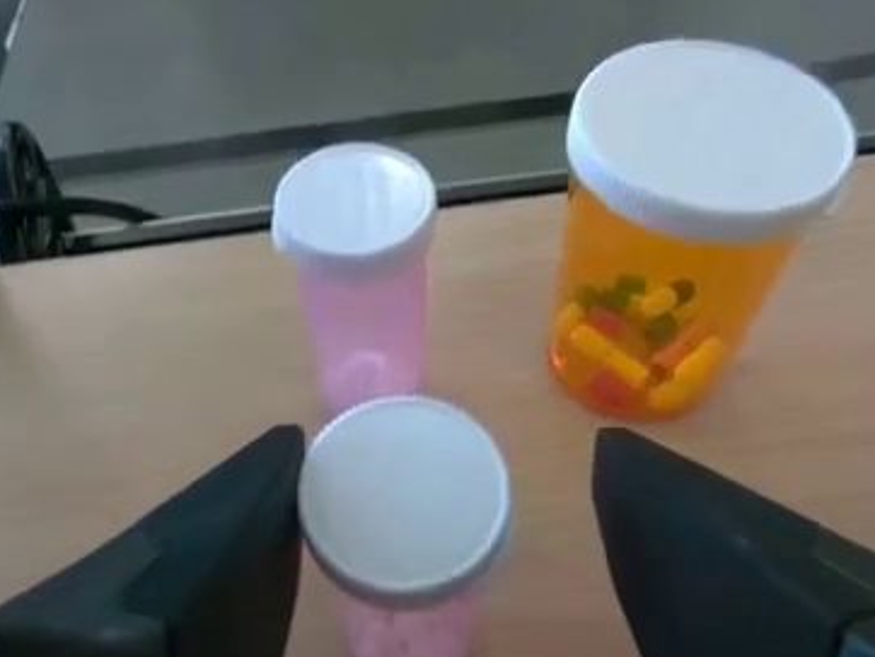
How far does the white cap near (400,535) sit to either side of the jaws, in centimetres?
left: 0.8 centimeters

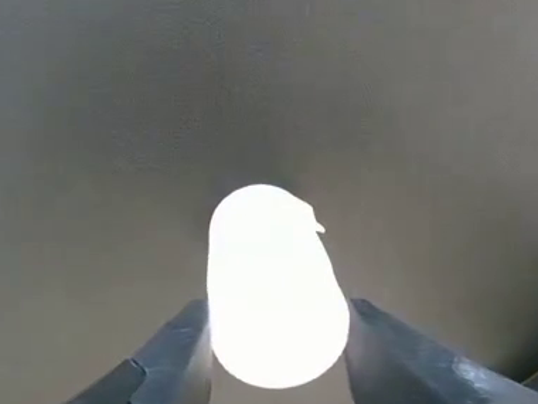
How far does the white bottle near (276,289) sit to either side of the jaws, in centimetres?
left: 0.4 centimeters

